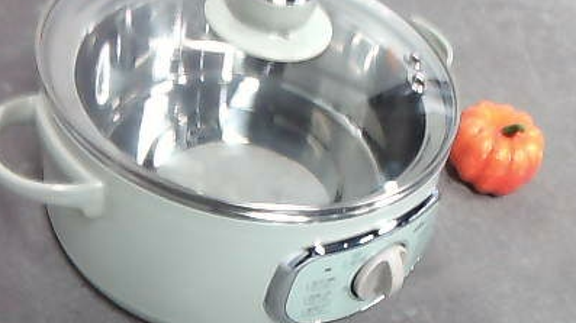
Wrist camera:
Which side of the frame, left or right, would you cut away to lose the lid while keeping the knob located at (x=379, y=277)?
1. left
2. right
1. left
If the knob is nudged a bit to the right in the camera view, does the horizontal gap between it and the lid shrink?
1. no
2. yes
1. no
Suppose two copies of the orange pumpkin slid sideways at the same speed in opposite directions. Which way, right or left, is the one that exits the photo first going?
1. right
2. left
1. right
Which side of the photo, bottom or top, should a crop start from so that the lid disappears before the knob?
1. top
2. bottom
1. top
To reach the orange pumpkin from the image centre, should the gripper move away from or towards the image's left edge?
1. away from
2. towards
1. away from
